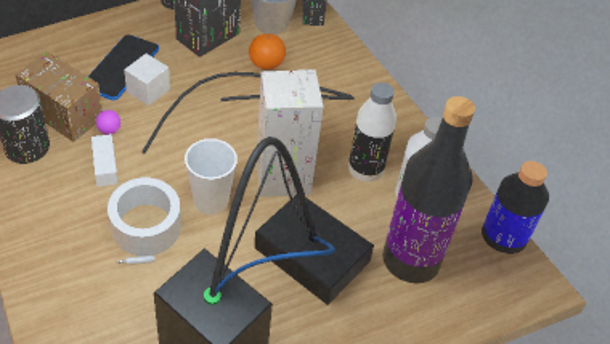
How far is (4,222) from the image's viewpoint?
109.1 centimetres

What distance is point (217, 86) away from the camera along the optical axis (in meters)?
1.30

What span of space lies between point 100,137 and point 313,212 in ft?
1.14

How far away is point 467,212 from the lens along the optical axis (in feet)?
3.89

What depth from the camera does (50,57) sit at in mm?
1202

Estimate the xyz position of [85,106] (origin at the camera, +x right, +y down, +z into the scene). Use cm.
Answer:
(-34.1, -10.0, 117.7)

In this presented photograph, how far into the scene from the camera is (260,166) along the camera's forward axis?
1134 millimetres

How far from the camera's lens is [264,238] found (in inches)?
42.23

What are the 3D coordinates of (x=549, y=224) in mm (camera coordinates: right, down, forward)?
(560, 115, 2010)

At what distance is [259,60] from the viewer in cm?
130.4

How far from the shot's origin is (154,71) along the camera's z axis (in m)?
1.24

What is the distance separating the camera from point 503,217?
1101 mm

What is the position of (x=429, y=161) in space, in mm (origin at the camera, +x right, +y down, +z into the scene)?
(139, -14, 947)
